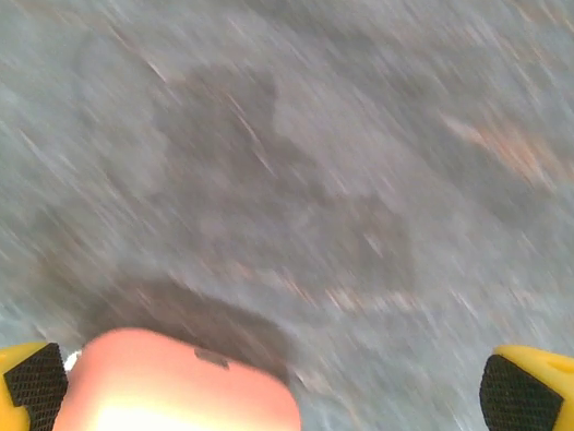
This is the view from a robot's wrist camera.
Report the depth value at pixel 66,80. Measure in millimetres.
About 95 mm.
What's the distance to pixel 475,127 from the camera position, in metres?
Estimated at 0.113 m.
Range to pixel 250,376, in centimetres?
Maybe 10.4 cm.
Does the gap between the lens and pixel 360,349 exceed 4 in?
yes
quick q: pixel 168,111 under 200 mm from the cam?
yes
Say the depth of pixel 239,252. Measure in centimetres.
11.1 cm or so.
